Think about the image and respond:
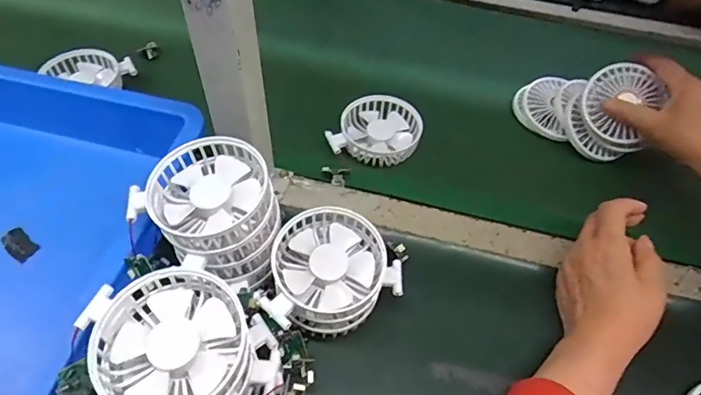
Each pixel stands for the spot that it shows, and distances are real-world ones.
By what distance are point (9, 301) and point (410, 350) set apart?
0.45 meters

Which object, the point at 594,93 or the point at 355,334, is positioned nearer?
the point at 355,334

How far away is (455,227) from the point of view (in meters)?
0.49

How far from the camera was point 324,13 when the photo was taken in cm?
70.5

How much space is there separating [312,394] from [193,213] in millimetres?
180

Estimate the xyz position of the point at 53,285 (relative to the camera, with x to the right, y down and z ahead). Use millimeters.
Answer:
(-340, 101, 545)

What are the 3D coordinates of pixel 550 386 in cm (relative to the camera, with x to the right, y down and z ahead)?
(14.7, 13.9, 36.1)

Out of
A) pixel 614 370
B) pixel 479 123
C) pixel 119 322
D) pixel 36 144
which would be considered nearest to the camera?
pixel 119 322

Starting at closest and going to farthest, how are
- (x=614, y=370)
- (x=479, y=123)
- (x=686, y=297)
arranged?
(x=614, y=370) → (x=686, y=297) → (x=479, y=123)

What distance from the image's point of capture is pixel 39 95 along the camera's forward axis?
476 mm

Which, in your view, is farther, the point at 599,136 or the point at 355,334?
the point at 599,136

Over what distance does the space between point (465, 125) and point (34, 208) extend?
1.694 feet

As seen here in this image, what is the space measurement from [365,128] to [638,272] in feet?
0.99

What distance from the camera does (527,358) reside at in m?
0.44

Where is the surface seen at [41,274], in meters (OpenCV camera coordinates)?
(-0.352, 0.087, 0.541)

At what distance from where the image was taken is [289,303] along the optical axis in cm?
36.4

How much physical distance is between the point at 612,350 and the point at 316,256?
250mm

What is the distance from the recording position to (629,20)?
0.68 metres

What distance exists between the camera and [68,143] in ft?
1.68

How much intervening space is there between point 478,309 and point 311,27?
1.615ft

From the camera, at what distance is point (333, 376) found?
0.42m

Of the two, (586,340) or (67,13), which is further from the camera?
(67,13)

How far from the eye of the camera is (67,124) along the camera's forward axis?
0.49m
